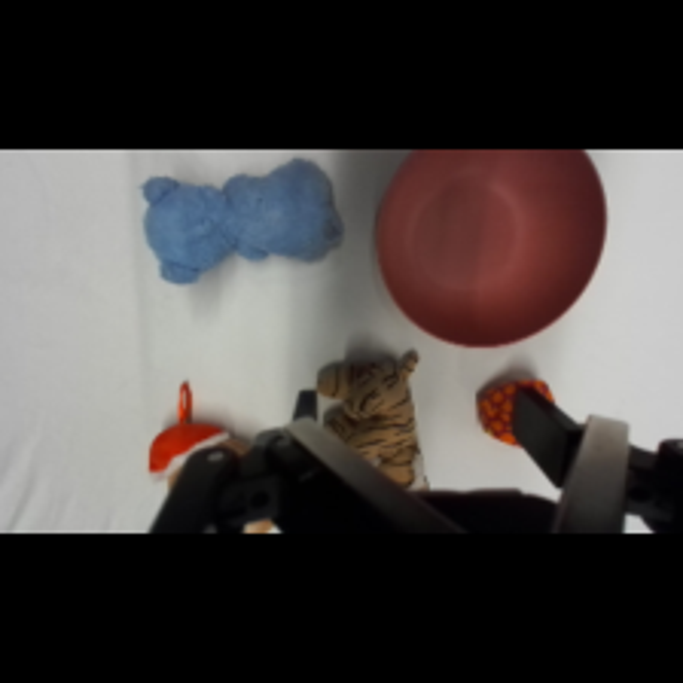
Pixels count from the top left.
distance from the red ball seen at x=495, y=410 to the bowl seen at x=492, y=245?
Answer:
150 millimeters
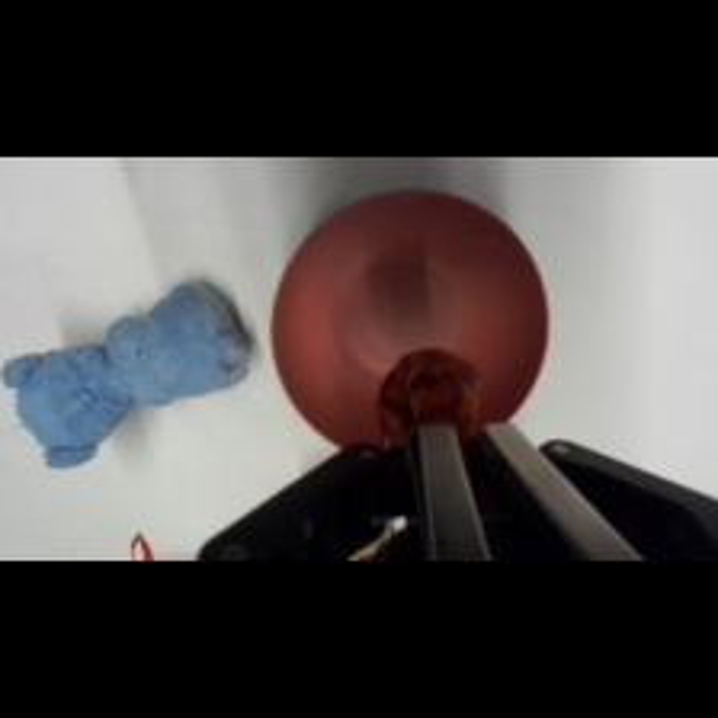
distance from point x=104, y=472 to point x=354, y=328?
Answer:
253 millimeters
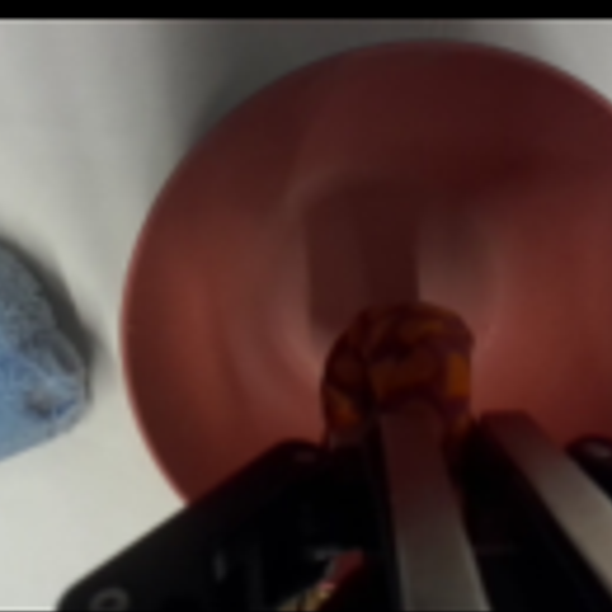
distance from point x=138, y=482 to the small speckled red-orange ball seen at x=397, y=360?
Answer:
161 millimeters
